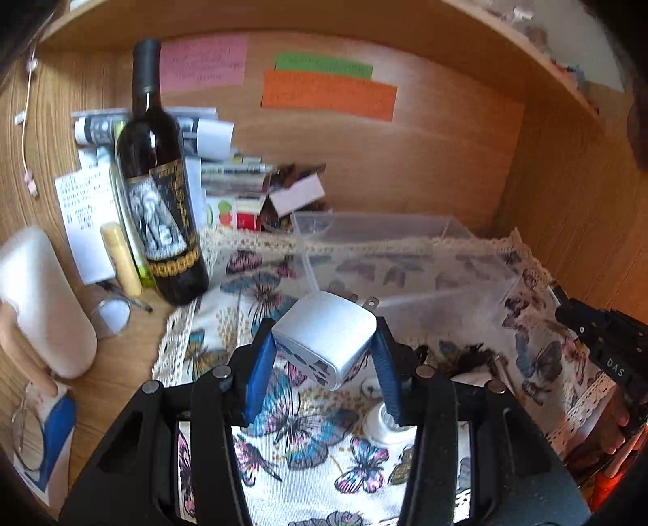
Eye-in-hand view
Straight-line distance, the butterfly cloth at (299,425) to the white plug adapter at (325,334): 128 millimeters.
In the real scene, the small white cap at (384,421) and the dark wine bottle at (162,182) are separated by 266 millimeters, point to point.
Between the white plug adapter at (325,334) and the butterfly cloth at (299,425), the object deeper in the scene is the butterfly cloth.
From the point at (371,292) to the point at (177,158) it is 265 millimeters.
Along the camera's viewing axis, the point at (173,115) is 175 millimeters out.
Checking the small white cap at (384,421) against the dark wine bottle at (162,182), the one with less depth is the small white cap.
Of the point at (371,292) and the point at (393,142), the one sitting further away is the point at (393,142).
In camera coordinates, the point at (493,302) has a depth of 256 millimeters.
